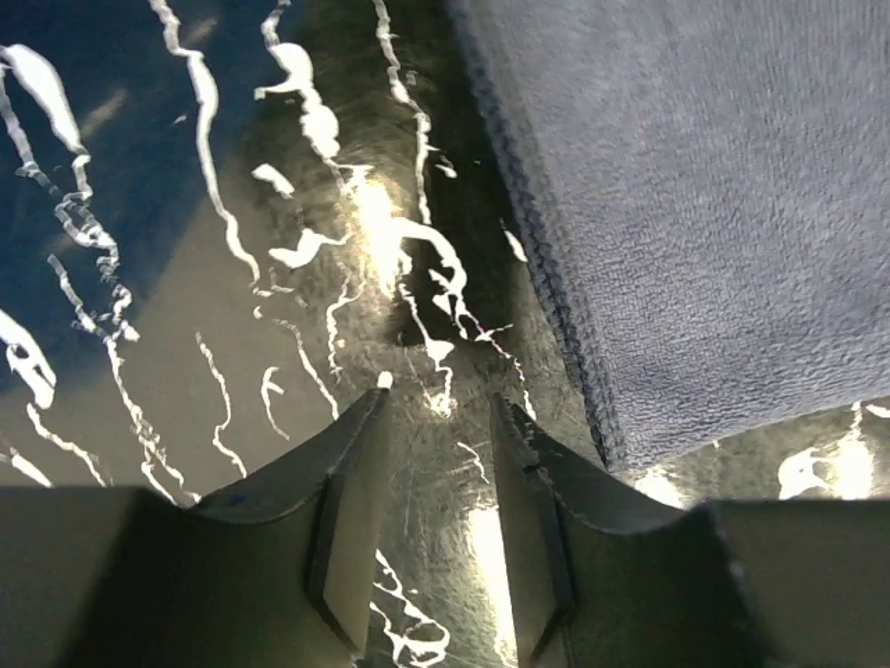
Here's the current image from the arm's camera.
In the pointing direction, the distance still to close between the jaws and the dark towel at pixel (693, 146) is 37 millimetres.
Compared with the fingertips, the dark towel sits off to the side by 60 millimetres to the right.
